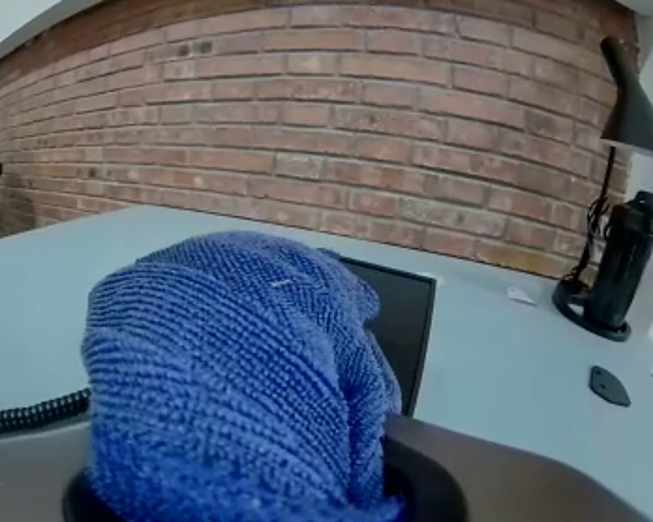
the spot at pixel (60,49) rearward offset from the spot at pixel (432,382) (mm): 389
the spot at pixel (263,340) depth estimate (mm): 62
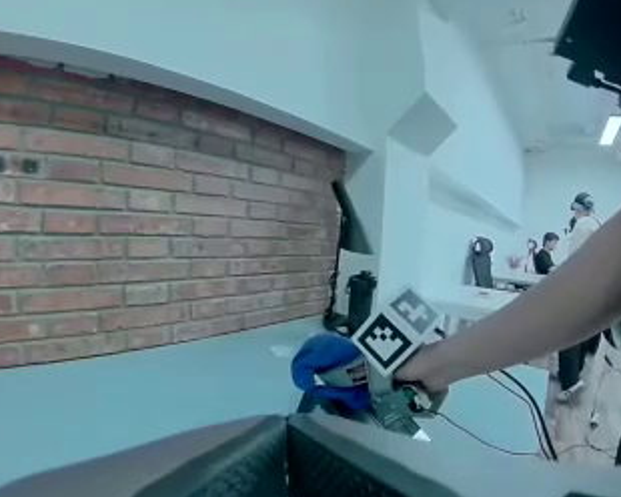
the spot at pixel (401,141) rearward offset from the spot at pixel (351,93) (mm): 212
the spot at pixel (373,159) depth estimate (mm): 1194
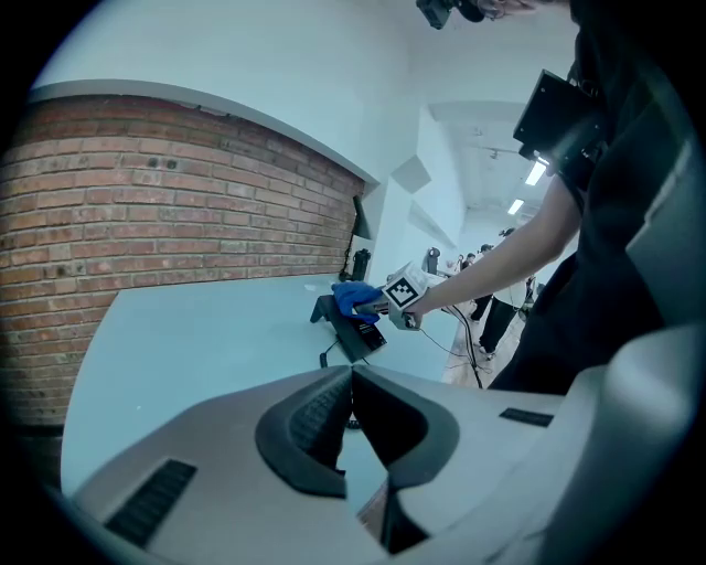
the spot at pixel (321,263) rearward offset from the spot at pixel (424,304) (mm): 667
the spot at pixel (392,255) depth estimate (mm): 1326
